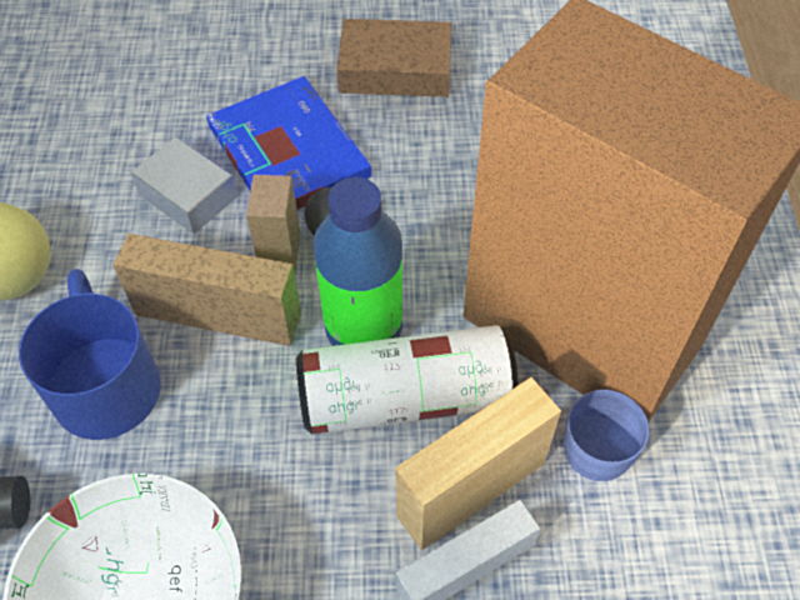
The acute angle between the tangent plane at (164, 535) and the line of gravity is 38°.
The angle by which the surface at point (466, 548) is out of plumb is 90°.
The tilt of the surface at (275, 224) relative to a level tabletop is 90°.
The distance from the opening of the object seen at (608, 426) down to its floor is 1.2 in.
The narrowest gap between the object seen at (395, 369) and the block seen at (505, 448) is 0.4 in.
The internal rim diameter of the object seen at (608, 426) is 1.8 in.
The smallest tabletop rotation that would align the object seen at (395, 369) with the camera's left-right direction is 8°.
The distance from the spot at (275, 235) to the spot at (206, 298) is 2.5 in.
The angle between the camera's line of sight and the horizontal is 57°.
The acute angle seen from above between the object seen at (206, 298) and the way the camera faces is 77°.
